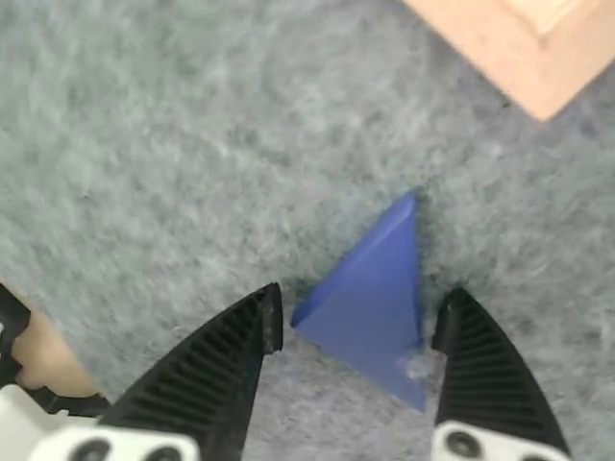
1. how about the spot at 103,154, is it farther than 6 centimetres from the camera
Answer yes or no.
Yes
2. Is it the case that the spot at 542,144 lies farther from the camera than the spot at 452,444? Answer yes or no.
Yes
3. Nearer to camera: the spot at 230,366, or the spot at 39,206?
The spot at 230,366
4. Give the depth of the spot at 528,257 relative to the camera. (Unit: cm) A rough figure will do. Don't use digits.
Eleven centimetres
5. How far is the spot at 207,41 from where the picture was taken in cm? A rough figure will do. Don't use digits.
Nine centimetres
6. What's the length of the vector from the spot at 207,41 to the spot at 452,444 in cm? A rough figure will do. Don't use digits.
Nine centimetres
